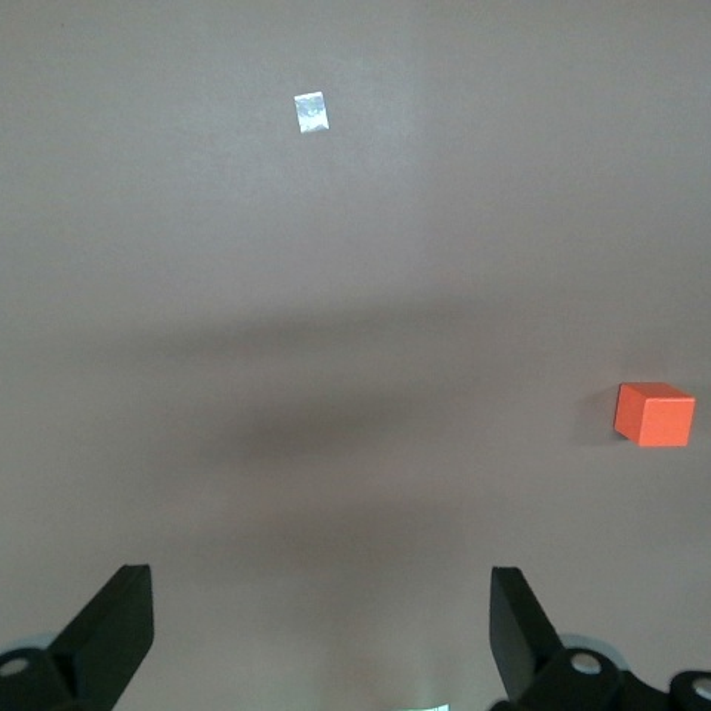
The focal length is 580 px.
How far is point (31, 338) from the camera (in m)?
0.508
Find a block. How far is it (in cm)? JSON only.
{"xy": [653, 411], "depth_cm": 53.5}
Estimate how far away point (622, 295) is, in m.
0.550
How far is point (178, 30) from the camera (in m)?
0.456
